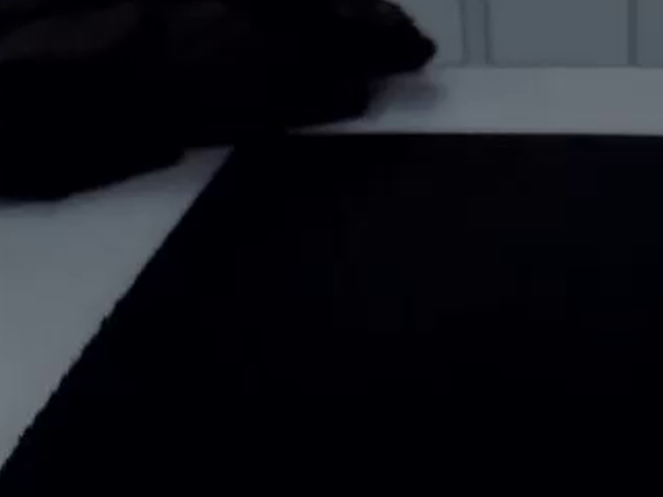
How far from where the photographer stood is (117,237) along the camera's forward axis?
2.556 ft

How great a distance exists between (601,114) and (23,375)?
564mm

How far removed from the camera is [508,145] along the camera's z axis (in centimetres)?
84.7

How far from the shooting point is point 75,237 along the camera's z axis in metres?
0.79

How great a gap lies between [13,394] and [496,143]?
0.42 metres

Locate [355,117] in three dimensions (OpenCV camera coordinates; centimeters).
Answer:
(2.0, -11.4, 99.0)

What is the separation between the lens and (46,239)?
0.79m

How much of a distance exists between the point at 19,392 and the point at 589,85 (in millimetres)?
655

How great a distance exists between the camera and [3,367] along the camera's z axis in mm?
616

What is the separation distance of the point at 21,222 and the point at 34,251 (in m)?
0.06

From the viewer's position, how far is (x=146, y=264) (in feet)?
2.30

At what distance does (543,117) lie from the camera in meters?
0.96

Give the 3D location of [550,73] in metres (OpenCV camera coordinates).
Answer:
(0.211, -0.171, 1.087)

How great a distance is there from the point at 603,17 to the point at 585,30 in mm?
74

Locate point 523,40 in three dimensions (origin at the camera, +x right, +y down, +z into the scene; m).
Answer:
(0.596, -0.656, 3.503)

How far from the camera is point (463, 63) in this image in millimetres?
3562

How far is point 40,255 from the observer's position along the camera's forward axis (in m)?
0.76
